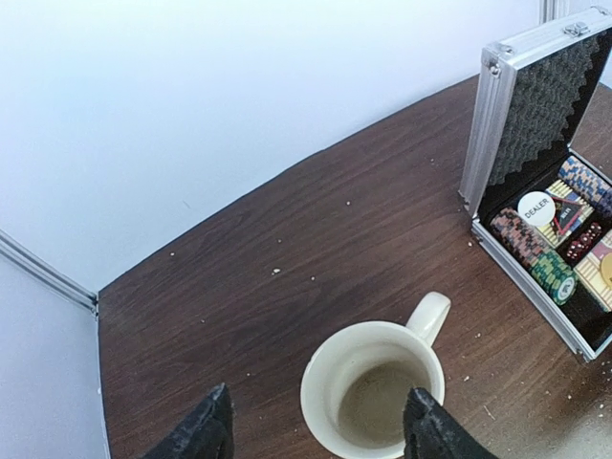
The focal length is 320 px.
Hooking the handle and towing it rightward across the picture would take it which way, toward the centre or away from the centre?
away from the centre
Reading the photo left to right like a line of English text, do you come to the handle after or before the photo's centre?
after
